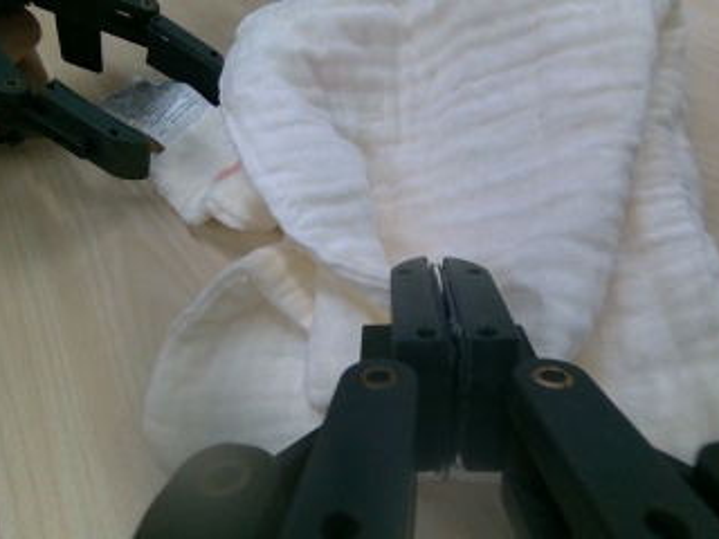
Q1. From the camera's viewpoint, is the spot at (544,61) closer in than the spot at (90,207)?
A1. Yep

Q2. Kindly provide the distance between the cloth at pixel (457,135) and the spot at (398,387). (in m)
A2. It comes to 0.089 m.

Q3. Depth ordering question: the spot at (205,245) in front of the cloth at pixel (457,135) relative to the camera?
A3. Nope

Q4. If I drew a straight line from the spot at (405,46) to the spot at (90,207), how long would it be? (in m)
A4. The distance is about 0.156 m.

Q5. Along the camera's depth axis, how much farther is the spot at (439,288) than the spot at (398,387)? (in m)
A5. Something like 0.026 m.

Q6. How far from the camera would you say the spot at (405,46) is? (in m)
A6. Roughly 0.159 m.

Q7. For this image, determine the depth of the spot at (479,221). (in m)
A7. It's about 0.112 m away.

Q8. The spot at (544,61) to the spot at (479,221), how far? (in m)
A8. They're about 0.057 m apart.

